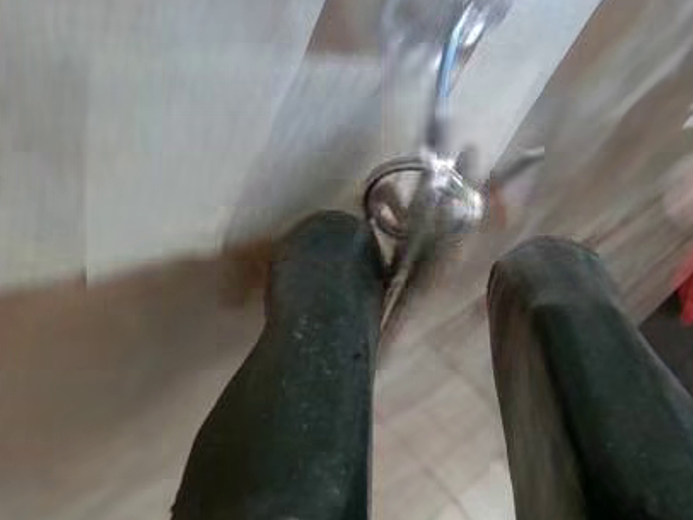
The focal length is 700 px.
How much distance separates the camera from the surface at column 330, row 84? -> 9.3 cm
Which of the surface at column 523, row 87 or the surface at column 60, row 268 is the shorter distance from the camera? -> The surface at column 60, row 268
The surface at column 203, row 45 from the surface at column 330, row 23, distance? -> 1.8 cm
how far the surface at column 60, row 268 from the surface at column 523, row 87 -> 8.6 cm
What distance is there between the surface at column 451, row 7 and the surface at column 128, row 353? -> 7.2 cm
